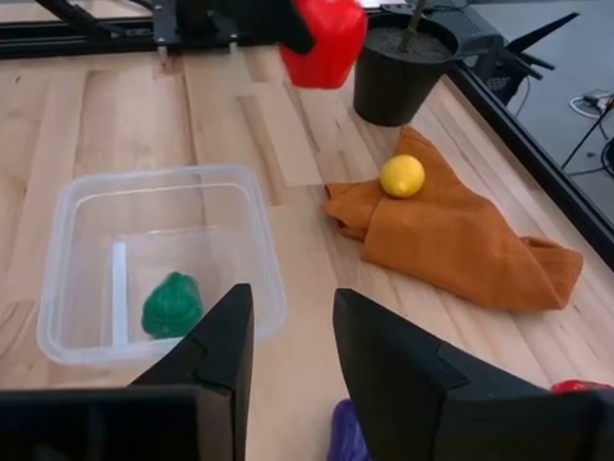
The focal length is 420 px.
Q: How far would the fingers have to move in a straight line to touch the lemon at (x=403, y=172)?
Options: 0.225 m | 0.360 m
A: 0.360 m
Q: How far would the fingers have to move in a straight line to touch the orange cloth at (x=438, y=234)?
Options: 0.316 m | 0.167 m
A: 0.316 m
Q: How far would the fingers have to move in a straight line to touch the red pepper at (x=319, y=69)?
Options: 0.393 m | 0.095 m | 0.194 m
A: 0.194 m
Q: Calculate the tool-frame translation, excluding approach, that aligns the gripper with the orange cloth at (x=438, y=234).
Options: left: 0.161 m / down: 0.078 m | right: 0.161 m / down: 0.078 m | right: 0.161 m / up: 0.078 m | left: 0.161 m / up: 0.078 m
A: right: 0.161 m / down: 0.078 m
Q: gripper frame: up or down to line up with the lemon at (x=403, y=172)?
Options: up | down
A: down
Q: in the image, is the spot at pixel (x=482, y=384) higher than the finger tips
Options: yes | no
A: no
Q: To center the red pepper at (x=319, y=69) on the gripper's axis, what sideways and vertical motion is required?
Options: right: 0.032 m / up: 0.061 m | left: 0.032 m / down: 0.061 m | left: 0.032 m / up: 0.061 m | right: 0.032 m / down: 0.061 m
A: right: 0.032 m / up: 0.061 m
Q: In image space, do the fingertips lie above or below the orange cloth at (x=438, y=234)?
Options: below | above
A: below
